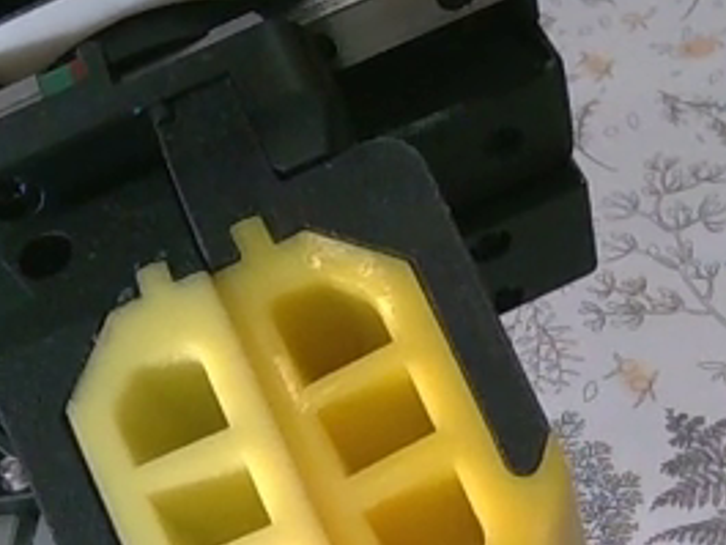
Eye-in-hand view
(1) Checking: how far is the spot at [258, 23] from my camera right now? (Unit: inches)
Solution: The spot at [258, 23] sits about 5.1 inches away.
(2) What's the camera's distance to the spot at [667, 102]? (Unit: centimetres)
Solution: I'd estimate 47.1 centimetres.
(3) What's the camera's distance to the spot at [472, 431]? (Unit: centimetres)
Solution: I'd say 10.9 centimetres.
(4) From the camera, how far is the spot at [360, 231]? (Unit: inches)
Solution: Somewhere near 4.7 inches.
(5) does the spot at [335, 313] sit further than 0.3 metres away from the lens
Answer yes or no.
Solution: No
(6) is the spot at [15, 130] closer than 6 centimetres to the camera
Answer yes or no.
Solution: No
